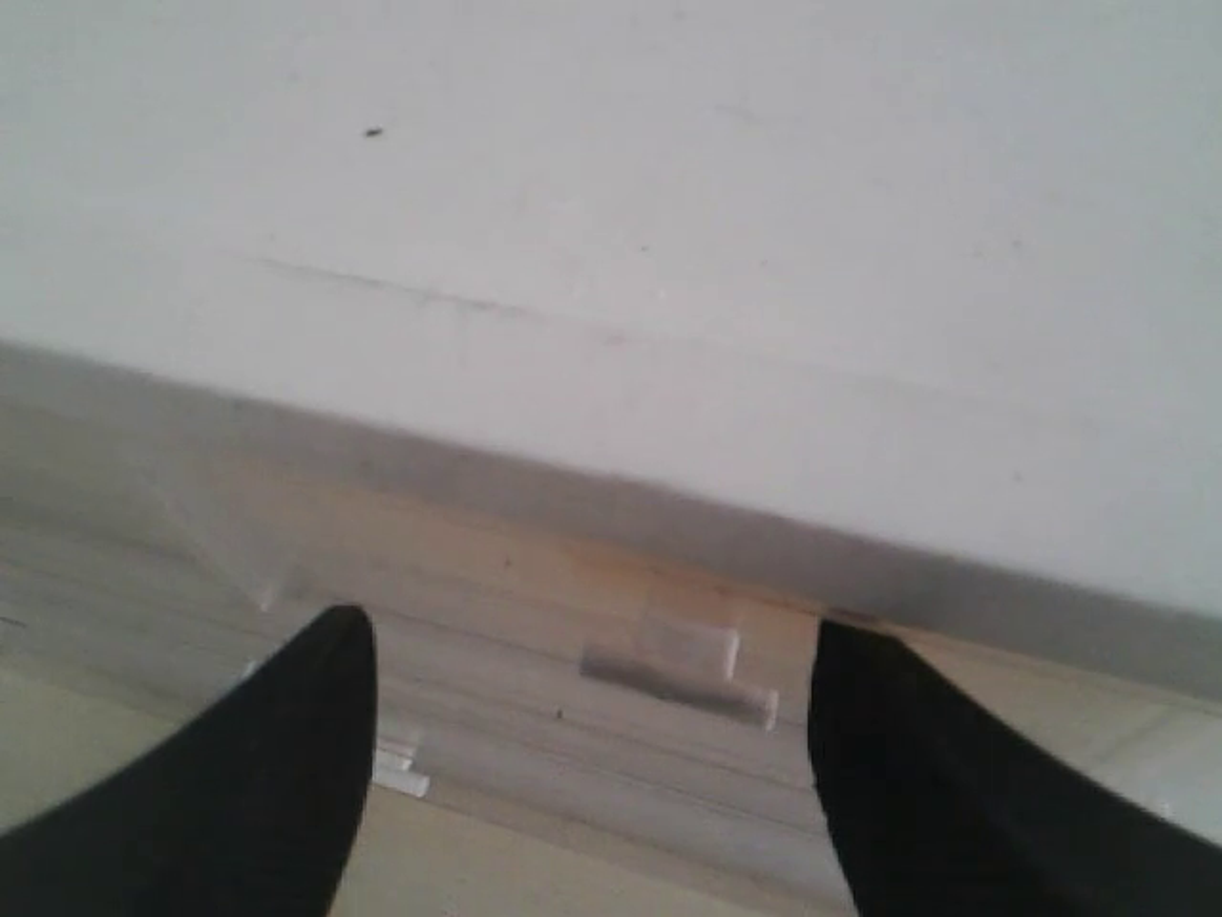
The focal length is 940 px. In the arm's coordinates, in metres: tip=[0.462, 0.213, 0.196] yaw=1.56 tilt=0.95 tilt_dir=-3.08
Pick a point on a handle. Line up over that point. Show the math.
Handle: at (674, 675)
Spot straight below the gripper: (651, 898)
Gap right in the image ≈ 0.009 m
Gap up in the image ≈ 0.006 m
Image right, in the arm's axes = (cos(yaw), sin(yaw)) = (cos(1.56), sin(1.56)) = (0.011, 1.000)
Image up, in the arm's axes = (-sin(yaw), cos(yaw)) = (-1.000, 0.011)
Move = gap right · image right + gap up · image up = 0.009 · (0.011, 1.000) + 0.006 · (-1.000, 0.011) = (-0.006, 0.009) m
New position = tip + move = (0.462, 0.213) + (-0.006, 0.009) = (0.456, 0.222) m
Distance to move = √((-0.006)² + 0.009²) = 0.011 m
Already lined up (within 0.02 m)? 0.011 < 0.02, so yes
